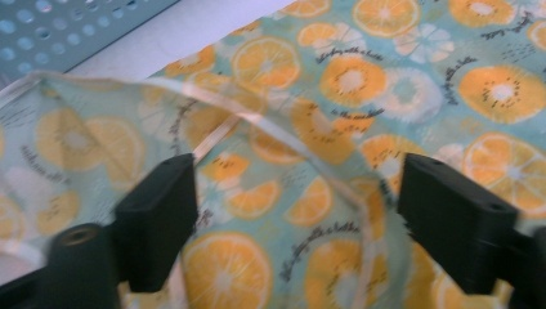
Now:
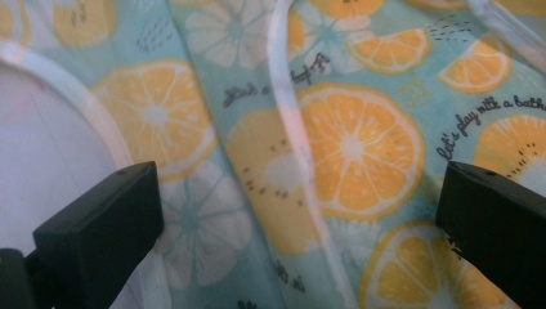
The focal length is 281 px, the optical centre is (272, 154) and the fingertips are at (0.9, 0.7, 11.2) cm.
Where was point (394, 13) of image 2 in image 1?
[257, 170]
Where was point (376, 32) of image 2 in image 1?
[244, 188]
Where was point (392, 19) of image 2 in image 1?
[255, 176]
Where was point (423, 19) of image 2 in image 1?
[276, 172]
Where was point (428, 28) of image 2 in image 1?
[279, 179]
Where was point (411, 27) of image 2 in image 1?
[268, 180]
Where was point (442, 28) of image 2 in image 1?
[287, 178]
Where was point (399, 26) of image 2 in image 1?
[260, 180]
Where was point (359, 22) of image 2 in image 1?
[232, 182]
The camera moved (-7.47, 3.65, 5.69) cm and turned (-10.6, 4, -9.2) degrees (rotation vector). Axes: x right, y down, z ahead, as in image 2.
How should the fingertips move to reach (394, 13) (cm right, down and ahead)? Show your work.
Match in image 1: (257, 170)
Lens distortion: small
Corrected for the turn = (257, 170) rotated by (10.6, -4, 9.2) degrees = (239, 114)
Parallax in x = 239 − 394 = -155 px
Pixels from centre = 239 − 272 = -33 px
Depth = (focal length × move right − pixels from centre × move ahead) / parallax = (281 × (-7.47) − (-33) × 5.69) / (-155) = (-2099.07 − (-187.77)) / (-155) = -1911.3 / (-155) = 12.3 cm
Right of the camera = (x − centre x) × depth / focal length = (394 − 272) × 12.3 / 281 = 5.3 cm
Down from the camera = (y − centre y) × depth / focal length = (13 − 154) × 12.3 / 281 = -6.2 cm
Offset = (right, down, depth) − fingertips = (5.3, -6.2, 12.3) − (0.9, 0.7, 11.2) = (4.4, -6.9, 1.1) cm
Would closing now pinch that exact spot? no
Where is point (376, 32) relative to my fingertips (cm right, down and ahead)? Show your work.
Match in image 1: (244, 188)
Lens distortion: small
Corrected for the turn = (244, 188) rotated by (10.6, -4, 9.2) degrees = (223, 130)
Parallax in x = 223 − 376 = -153 px
Pixels from centre = 223 − 272 = -49 px
Depth = (focal length × move right − pixels from centre × move ahead) / parallax = (281 × (-7.47) − (-49) × 5.69) / (-153) = (-2099.07 − (-278.81)) / (-153) = -1820.26 / (-153) = 11.9 cm
Right of the camera = (x − centre x) × depth / focal length = (376 − 272) × 11.9 / 281 = 4.4 cm
Down from the camera = (y − centre y) × depth / focal length = (32 − 154) × 11.9 / 281 = -5.2 cm
Offset = (right, down, depth) − fingertips = (4.4, -5.2, 11.9) − (0.9, 0.7, 11.2) = (3.5, -5.9, 0.7) cm
Would closing now pinch that exact spot? no
